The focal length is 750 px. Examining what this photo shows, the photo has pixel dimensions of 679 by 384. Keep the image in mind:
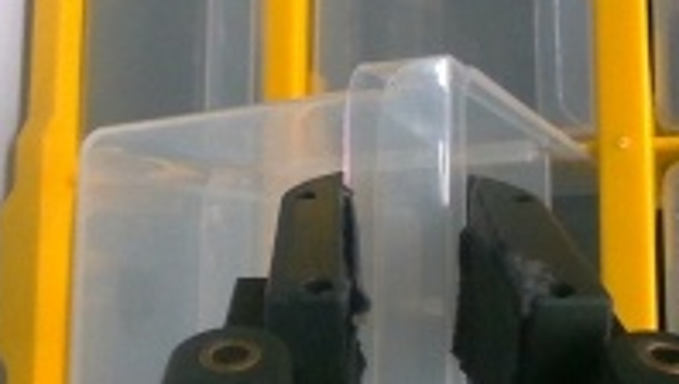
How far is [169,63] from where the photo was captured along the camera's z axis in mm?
248

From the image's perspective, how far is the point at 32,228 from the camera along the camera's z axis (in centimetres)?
25.1

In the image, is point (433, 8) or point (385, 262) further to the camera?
point (433, 8)

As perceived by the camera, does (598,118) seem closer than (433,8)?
Yes

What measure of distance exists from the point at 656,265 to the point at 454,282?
0.105 m

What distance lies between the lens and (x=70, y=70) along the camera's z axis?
263mm

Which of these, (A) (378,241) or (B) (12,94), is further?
(B) (12,94)

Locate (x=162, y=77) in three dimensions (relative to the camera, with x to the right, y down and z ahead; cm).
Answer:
(-5.9, -3.8, 24.9)

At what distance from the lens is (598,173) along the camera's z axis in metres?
0.179

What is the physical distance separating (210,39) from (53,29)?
7.4 centimetres

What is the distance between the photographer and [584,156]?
180 millimetres

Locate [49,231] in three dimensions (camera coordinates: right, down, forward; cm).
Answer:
(-9.9, 1.3, 25.2)

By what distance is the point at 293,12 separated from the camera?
8.71 inches

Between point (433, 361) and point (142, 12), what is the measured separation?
0.200 m

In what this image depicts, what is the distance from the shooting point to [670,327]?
174mm

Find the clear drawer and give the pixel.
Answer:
(402,306)

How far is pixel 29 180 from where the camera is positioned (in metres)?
0.255

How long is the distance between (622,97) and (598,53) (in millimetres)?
13
